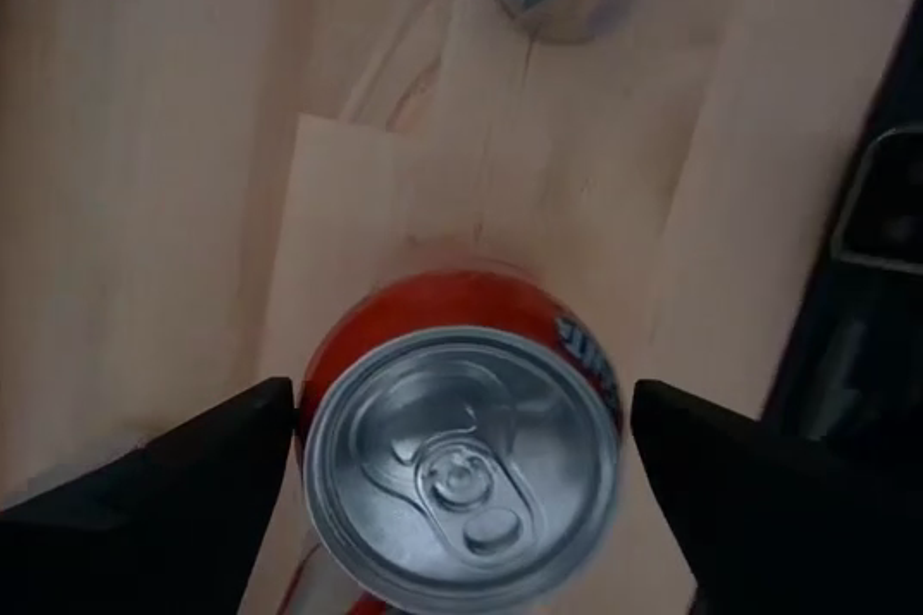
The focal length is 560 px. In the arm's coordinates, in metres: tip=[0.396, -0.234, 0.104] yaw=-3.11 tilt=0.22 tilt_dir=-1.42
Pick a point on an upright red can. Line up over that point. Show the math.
Upright red can: pixel (457, 478)
Spot straight below the gripper: (468, 407)
Gap right in the image: about -0.003 m
Gap up in the image: about -0.007 m
Image right, in the arm's axes = (cos(yaw), sin(yaw)) = (cos(-3.11), sin(-3.11)) = (-1.000, -0.032)
Image up, in the arm's axes = (-sin(yaw), cos(yaw)) = (0.032, -1.000)
Move = gap right * image right + gap up * image up = -0.003 * (-1.000, -0.032) + (-0.007) * (0.032, -1.000) = (0.003, 0.007) m
Target = tip + move = (0.396, -0.234) + (0.003, 0.007) = (0.399, -0.227) m
Distance to move = sqrt(0.003^2 + 0.007^2) = 0.008 m
Lined up before moving (within 0.02 m)? 0.008 < 0.02, so yes
